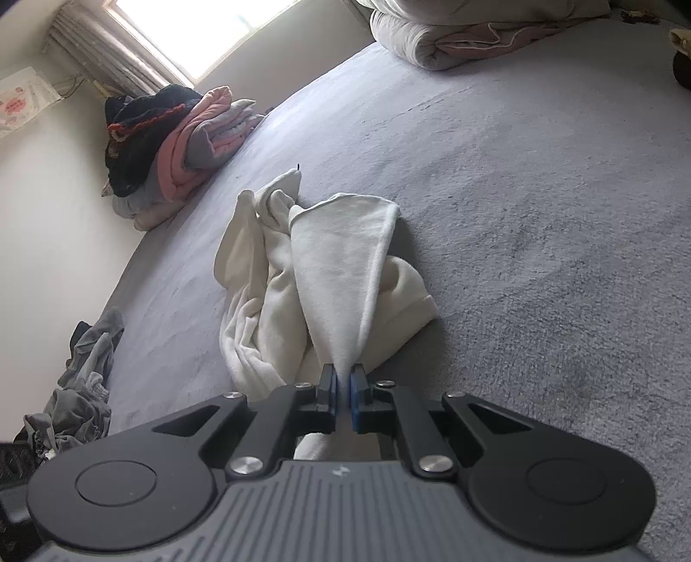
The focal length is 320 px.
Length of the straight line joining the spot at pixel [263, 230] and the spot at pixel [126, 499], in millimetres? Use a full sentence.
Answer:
distance from the spot at pixel [263, 230] to the spot at pixel [126, 499] is roughly 250 mm
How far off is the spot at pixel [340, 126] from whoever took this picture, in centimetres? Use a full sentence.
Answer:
The camera is separated from the spot at pixel [340, 126] by 55.1 cm.
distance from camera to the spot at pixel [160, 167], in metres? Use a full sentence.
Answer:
The depth of the spot at pixel [160, 167] is 0.969 m.
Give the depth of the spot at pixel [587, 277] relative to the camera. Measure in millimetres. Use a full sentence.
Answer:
In this image, the depth of the spot at pixel [587, 277] is roughly 148 mm.
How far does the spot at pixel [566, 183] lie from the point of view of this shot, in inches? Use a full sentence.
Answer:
The distance between the lens and the spot at pixel [566, 183] is 7.4 in.
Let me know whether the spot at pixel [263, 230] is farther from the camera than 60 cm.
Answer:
Nope
